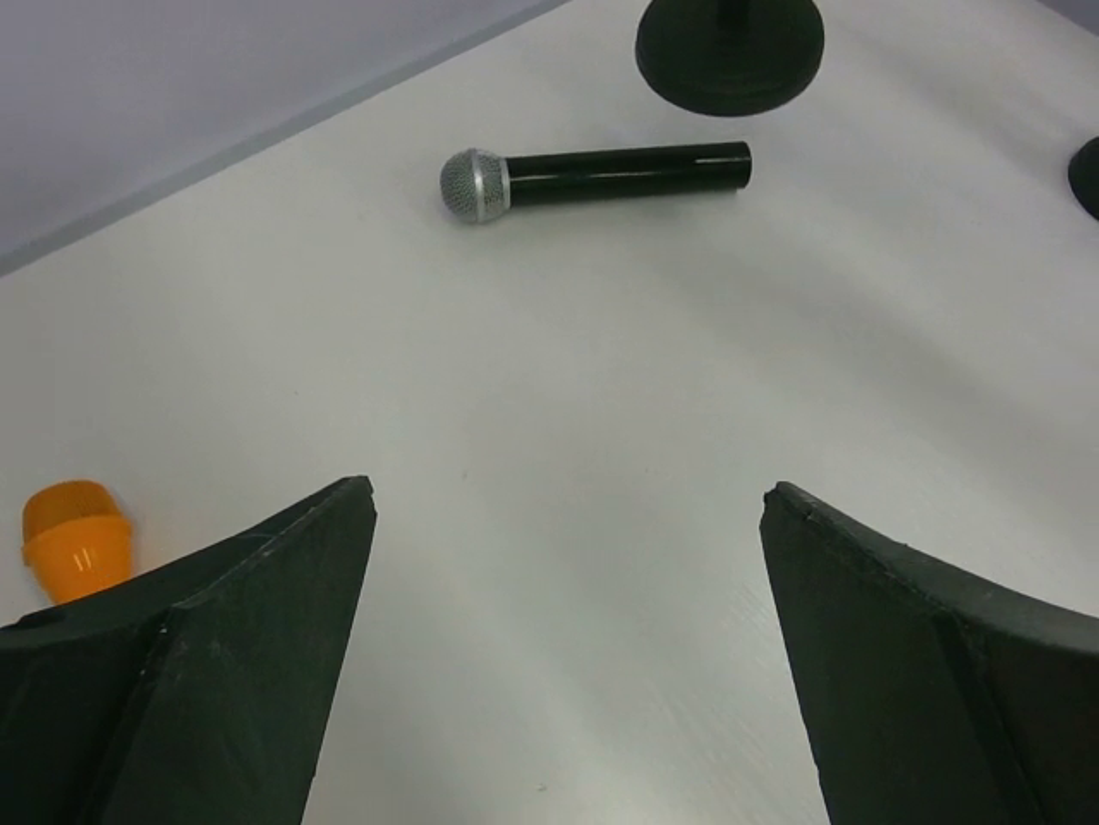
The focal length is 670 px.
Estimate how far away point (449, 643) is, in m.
0.372
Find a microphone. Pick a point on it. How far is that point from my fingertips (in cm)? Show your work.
Where the fingertips would meet: pixel (562, 500), depth ≈ 14.9 cm
Microphone: pixel (483, 184), depth ≈ 46.2 cm
Forward = object depth − fingertip depth = 46.2 − 14.9 = 31.3 cm
Right of the fingertips ≈ -5.3 cm
Down from the fingertips ≈ -17.7 cm
Straight-line distance = √(forward² + right² + down²) = √(31.3² + (-5.3)² + (-17.7)²) = 36.3 cm
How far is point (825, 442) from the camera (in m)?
0.436
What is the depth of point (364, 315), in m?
0.462
